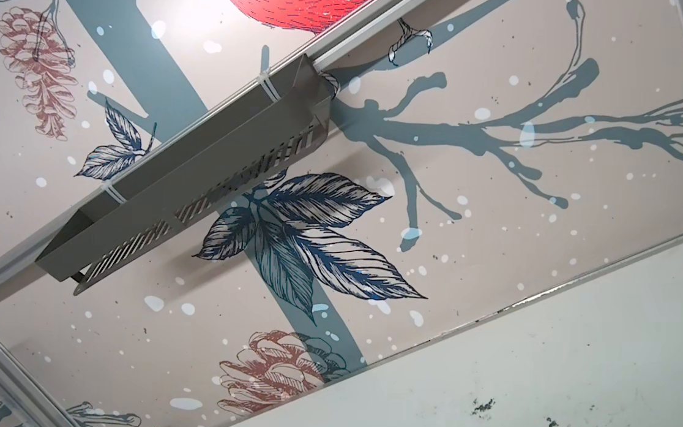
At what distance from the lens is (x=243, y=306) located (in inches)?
27.83

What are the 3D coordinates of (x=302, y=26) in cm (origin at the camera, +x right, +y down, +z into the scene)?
(-4.8, -22.4, 54.6)

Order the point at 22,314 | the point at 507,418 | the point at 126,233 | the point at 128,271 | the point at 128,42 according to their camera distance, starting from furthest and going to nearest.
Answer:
the point at 22,314 → the point at 128,271 → the point at 128,42 → the point at 126,233 → the point at 507,418

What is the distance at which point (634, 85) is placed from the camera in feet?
1.60

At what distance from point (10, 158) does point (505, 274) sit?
2.585 feet

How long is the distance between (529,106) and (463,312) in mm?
298

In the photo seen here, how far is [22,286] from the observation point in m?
0.77

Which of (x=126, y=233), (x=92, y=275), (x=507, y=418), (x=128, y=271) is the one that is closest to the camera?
(x=507, y=418)

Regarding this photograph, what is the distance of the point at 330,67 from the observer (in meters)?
0.56

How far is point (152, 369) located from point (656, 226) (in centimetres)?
86.0

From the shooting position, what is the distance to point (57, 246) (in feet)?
1.79

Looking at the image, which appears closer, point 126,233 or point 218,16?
point 126,233

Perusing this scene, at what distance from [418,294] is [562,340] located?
21.9 cm

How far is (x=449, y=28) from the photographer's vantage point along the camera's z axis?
0.51 m

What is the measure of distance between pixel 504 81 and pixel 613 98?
13.4 cm

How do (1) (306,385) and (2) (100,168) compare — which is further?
(1) (306,385)

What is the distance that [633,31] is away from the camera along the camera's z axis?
0.47m

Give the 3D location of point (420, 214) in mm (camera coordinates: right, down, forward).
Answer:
(118, 2, 599)

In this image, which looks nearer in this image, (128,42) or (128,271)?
(128,42)

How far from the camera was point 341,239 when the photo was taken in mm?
636

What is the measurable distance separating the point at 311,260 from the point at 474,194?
267 millimetres

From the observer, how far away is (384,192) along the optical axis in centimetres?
59.9

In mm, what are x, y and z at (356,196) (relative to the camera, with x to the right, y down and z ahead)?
(25, -22, 610)
